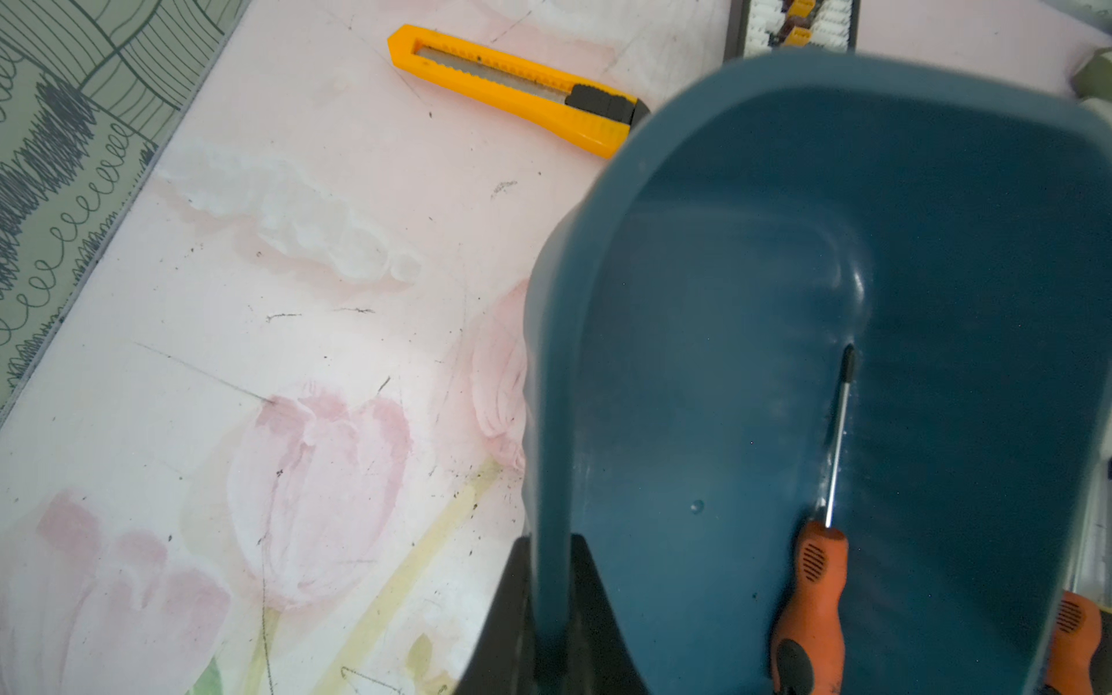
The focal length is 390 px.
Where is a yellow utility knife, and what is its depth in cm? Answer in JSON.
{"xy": [569, 105], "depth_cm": 21.2}
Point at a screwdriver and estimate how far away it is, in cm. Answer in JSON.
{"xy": [808, 645], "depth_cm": 16.4}
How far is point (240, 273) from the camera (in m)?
0.208
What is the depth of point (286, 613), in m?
0.189
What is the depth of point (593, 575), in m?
0.079
